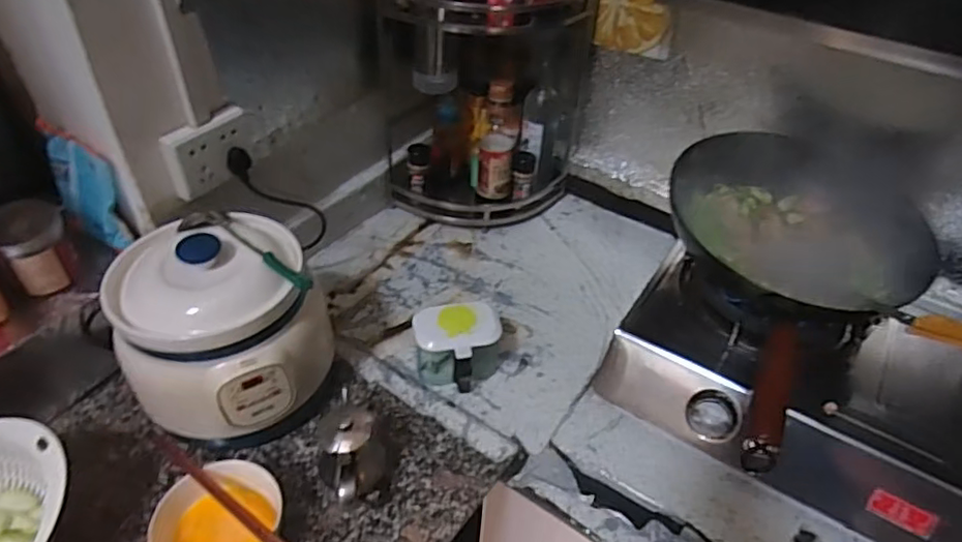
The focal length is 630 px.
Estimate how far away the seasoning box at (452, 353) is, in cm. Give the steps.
Edge pixels: (463, 302), (463, 393)
Physical span ≈ 12.5 cm
Span in the image = 393 − 302 = 91 px
Distance = focal length × physical span / span in the image = 630 × 12.5 / 91 = 86.5 cm
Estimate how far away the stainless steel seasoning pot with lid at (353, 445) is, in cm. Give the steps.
Edge pixels: (345, 386), (351, 502)
Physical span ≈ 13.1 cm
Span in the image = √((351 − 345)² + (502 − 386)²) = 116 px
Distance = focal length × physical span / span in the image = 630 × 13.1 / 116 = 71.1 cm
